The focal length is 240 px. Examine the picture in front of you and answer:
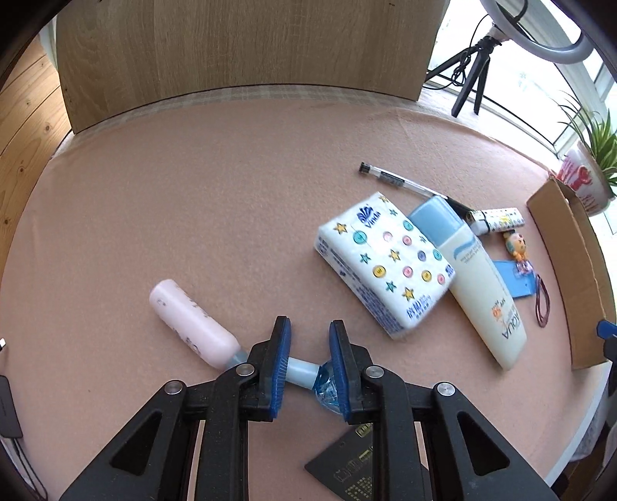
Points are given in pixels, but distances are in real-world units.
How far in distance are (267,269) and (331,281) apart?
38 mm

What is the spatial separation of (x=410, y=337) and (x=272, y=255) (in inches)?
3.88

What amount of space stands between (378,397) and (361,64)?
355 mm

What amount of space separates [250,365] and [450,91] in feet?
2.01

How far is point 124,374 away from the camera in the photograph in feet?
0.32

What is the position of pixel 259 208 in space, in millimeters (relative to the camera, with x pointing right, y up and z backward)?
(-34, 36, -155)

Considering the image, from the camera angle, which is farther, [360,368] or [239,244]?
[239,244]

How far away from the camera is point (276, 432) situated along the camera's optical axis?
0.10 meters

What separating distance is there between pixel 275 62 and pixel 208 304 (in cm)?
29.0

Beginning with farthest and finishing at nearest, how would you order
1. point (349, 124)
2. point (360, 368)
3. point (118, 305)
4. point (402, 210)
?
point (349, 124), point (402, 210), point (118, 305), point (360, 368)

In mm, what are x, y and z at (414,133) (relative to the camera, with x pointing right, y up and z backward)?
(122, 150, -227)

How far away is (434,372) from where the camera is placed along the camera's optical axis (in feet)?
0.40

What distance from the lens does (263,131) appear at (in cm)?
19.1

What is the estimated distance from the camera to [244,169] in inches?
6.63

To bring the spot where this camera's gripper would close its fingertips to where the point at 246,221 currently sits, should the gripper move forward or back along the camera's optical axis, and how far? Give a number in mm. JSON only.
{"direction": "forward", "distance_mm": 19}

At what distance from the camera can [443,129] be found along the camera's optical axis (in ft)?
0.82

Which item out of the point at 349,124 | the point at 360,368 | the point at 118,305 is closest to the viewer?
the point at 360,368

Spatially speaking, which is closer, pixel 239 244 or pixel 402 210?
pixel 239 244

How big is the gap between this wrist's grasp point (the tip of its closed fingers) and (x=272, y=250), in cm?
5.0

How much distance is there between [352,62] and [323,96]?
74 millimetres

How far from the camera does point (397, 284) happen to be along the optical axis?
0.370 ft

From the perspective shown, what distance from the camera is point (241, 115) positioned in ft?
0.66

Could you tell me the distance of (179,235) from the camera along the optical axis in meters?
0.14

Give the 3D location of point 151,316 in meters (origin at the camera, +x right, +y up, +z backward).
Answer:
(-0.094, -0.032, -0.115)

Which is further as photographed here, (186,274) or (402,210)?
(402,210)

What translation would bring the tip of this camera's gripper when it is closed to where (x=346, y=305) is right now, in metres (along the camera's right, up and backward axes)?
(0.021, 0.010, -0.004)

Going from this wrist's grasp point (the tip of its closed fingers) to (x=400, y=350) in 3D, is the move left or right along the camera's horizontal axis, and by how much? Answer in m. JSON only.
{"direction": "right", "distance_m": 0.054}
